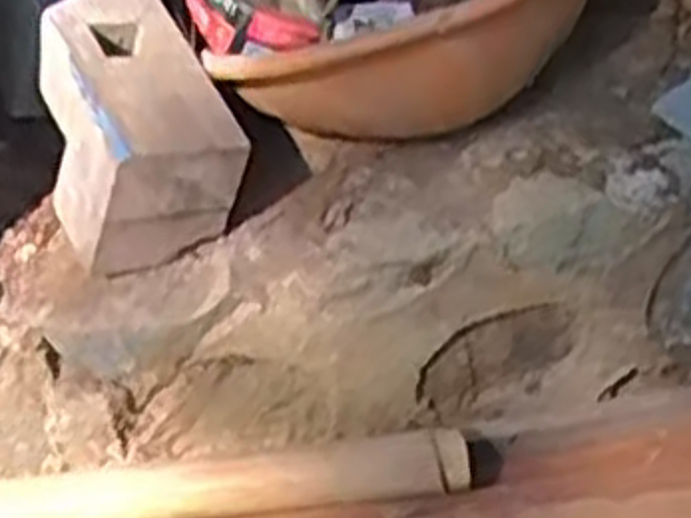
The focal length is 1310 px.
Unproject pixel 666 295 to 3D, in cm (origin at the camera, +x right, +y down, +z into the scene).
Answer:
(31.0, 3.6, 126.2)

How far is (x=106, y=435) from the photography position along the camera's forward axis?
1.174 m

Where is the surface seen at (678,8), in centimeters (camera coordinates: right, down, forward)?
(33.4, -25.1, 129.8)

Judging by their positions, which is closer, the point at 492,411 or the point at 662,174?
the point at 662,174

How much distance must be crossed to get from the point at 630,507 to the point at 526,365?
0.210 meters

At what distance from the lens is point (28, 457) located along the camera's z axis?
1161 mm

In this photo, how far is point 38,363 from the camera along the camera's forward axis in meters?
1.113

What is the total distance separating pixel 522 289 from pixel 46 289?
0.421 metres

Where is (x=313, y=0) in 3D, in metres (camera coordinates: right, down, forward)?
(-0.031, -0.247, 1.251)

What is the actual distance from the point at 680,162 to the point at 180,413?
50.0cm

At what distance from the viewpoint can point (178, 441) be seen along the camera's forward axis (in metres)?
1.206

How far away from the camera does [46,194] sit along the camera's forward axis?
1186mm

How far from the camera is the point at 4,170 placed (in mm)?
1214

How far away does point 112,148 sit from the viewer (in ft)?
3.417

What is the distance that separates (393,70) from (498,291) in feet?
0.764

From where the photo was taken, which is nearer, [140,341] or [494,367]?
[140,341]

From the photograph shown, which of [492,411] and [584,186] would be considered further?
[492,411]

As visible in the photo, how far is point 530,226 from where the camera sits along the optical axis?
1.157 meters

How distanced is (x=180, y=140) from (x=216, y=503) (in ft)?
0.985

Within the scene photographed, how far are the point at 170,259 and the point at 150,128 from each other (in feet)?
0.450

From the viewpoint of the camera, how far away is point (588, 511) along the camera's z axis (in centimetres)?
109.3
